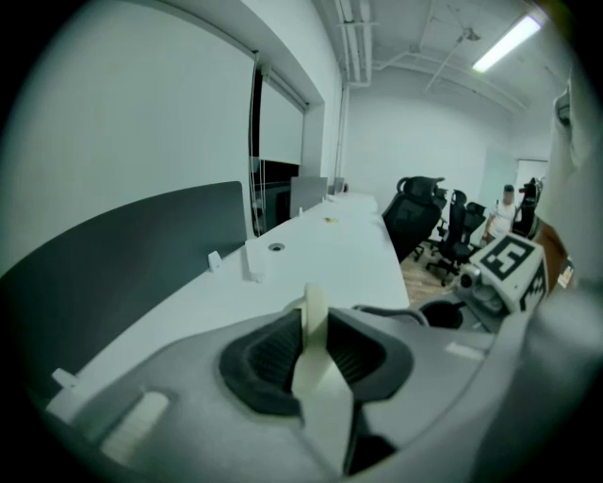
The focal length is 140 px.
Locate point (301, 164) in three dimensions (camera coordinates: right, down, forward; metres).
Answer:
(-0.067, -0.825, 1.450)

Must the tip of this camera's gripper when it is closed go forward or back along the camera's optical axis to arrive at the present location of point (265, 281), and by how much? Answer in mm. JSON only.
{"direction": "forward", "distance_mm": 279}

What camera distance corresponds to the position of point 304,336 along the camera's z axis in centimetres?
9.5

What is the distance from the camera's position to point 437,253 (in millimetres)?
2279

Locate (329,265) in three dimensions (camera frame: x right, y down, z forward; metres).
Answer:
(0.076, 0.088, 0.480)

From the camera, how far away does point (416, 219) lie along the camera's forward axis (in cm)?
71.1

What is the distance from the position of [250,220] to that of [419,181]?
1063 mm

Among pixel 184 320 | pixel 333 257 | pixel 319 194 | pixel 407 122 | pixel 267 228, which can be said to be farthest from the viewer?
pixel 407 122

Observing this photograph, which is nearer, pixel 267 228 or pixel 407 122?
pixel 267 228

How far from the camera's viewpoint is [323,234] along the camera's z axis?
0.715 meters

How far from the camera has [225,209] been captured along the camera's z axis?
1.337ft

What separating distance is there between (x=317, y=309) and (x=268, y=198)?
104.2cm

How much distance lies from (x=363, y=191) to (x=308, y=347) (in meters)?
2.865

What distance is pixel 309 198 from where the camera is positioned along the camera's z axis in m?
1.065

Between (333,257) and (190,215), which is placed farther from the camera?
(333,257)

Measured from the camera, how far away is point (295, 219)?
0.893 metres

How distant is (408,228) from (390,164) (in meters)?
2.108

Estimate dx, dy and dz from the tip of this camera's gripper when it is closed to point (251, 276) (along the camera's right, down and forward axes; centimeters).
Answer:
(-17.5, 5.7, 29.1)

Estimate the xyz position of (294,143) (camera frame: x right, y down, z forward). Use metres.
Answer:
(-0.121, -0.915, 1.202)

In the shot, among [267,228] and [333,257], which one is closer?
[333,257]

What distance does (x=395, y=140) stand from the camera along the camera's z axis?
6.483ft

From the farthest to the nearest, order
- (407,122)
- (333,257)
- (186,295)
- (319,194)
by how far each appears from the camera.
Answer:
(407,122) → (319,194) → (333,257) → (186,295)

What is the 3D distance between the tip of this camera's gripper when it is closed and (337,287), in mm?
302

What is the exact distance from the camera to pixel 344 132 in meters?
2.121

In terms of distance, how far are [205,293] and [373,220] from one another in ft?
3.565

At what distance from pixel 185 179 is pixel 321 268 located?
1.941 feet

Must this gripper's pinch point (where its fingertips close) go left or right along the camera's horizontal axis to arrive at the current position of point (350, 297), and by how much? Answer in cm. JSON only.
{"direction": "right", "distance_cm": 10.7}
